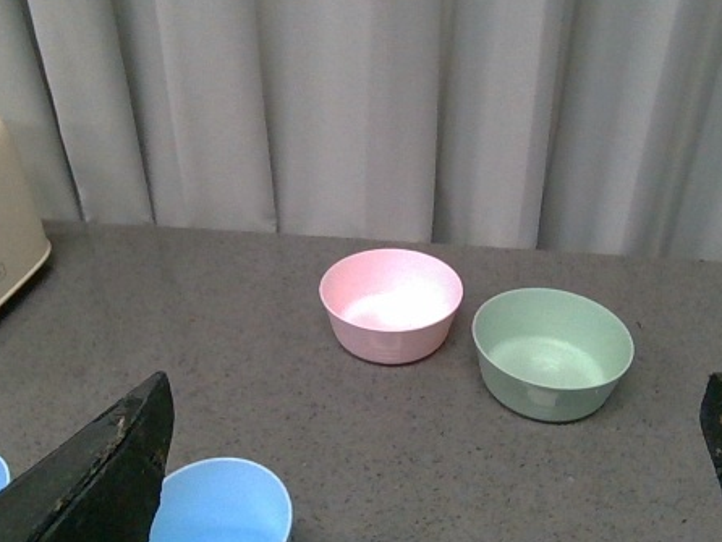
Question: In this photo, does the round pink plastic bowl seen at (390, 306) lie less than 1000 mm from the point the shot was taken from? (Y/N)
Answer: Y.

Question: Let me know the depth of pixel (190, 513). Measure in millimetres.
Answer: About 350 mm.

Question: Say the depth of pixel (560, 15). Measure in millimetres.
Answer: About 552 mm.

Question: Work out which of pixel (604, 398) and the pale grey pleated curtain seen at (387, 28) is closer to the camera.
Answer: Pixel (604, 398).

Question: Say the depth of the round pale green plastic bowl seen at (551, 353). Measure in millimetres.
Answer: About 527 mm.

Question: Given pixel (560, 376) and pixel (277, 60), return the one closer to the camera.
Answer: Pixel (560, 376).

